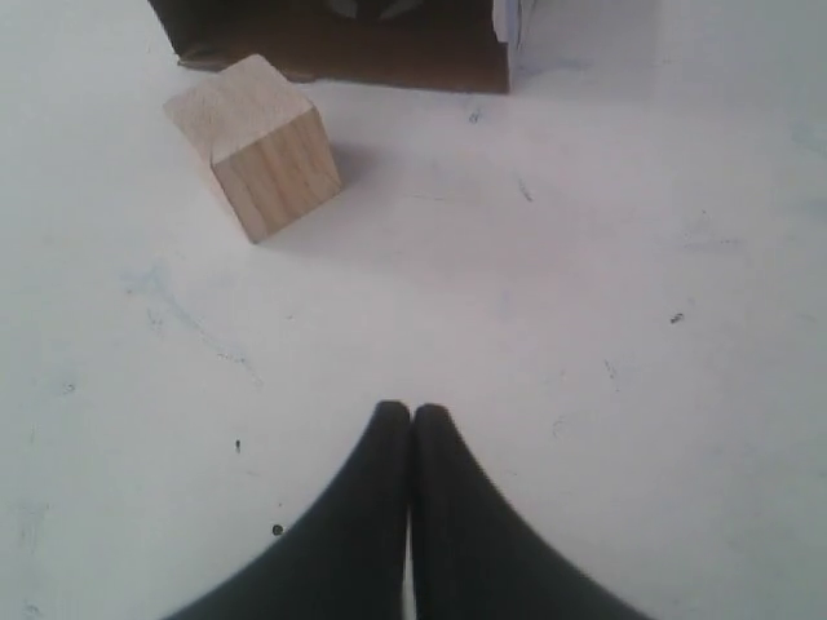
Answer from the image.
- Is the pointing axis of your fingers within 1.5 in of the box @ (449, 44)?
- No
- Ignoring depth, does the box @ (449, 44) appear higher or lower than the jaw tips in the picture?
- Higher
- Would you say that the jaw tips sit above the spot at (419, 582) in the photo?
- Yes
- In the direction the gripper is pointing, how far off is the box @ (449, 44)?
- ~0.347 m
